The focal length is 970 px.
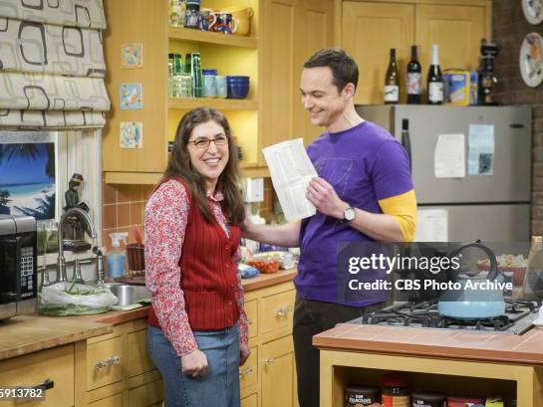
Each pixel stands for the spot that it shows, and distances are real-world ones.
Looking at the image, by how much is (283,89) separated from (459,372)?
8.46 feet

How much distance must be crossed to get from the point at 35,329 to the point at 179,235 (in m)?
0.55

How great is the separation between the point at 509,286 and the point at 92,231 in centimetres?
151

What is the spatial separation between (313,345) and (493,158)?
2.65 metres

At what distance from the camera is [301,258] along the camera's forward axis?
3.26 metres

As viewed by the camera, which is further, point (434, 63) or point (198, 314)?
point (434, 63)

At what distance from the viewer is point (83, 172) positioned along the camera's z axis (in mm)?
4200

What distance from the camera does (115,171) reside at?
425 centimetres

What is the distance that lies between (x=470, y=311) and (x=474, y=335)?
0.09m

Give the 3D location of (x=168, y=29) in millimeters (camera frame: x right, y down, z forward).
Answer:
(-434, -737, 4118)

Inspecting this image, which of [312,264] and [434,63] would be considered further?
[434,63]

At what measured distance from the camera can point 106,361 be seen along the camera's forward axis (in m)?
3.40

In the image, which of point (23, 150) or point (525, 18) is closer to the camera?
point (23, 150)

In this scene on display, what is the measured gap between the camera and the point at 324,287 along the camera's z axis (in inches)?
125

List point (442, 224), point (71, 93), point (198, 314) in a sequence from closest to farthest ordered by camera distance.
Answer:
point (198, 314), point (71, 93), point (442, 224)

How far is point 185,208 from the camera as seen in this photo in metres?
3.11

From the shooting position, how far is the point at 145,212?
3.15 meters

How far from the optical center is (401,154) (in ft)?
10.4

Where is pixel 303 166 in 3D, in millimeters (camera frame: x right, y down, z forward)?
(104, -120, 3161)

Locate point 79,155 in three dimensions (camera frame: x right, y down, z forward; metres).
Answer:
(-0.82, -0.20, 4.18)

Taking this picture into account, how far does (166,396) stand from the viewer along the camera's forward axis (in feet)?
10.7

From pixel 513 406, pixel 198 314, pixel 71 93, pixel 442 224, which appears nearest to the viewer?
pixel 513 406

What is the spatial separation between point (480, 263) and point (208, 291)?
0.90m
